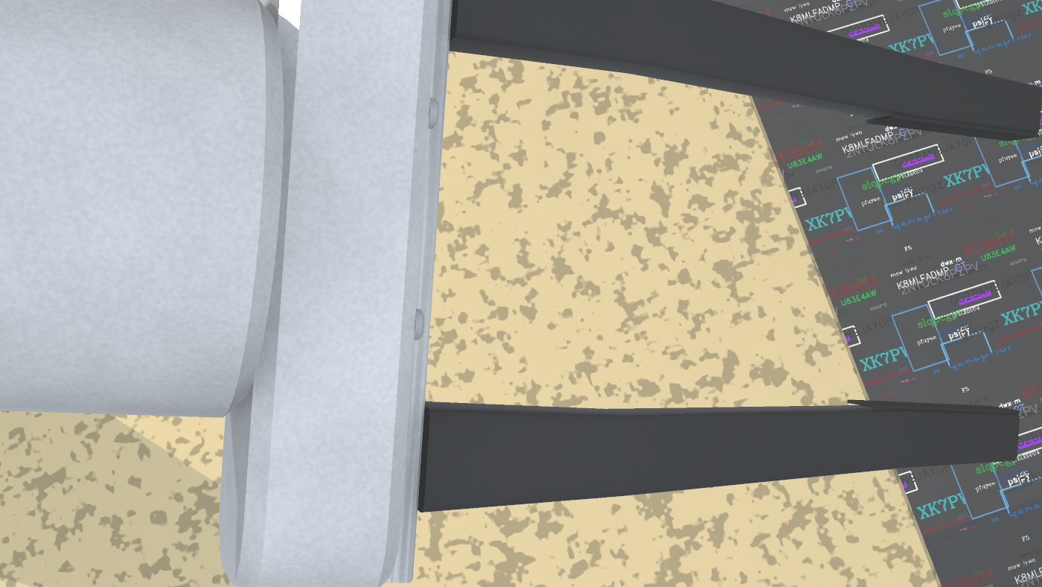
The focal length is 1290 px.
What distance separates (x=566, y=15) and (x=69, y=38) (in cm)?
8.5

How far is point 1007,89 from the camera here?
25.6 cm

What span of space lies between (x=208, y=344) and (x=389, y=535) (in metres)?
0.043

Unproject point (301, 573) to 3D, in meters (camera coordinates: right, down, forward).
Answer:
(-0.034, 0.043, 0.199)

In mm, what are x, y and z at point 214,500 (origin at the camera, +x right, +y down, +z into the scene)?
(-113, 76, 475)

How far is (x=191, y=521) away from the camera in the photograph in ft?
1.553

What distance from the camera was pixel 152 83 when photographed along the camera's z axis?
0.177 meters

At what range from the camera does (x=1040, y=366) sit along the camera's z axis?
131.1cm

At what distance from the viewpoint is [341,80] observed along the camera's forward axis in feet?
0.648

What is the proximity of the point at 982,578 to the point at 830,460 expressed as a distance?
3.675ft

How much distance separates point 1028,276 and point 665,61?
121.1cm

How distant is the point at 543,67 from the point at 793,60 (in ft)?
0.927

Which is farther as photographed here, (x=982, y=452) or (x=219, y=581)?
(x=219, y=581)

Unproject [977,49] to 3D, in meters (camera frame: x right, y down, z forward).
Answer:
(0.493, -0.263, 1.390)

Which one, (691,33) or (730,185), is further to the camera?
(730,185)

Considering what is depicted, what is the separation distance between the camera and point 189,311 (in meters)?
0.180

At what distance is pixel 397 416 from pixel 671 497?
290mm

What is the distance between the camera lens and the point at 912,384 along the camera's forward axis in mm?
1306

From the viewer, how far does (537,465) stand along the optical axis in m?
0.223

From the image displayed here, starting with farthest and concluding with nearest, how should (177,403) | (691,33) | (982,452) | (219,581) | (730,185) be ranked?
(730,185), (219,581), (982,452), (691,33), (177,403)

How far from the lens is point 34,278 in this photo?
6.77 inches

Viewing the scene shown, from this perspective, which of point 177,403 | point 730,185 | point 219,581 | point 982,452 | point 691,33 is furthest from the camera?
point 730,185
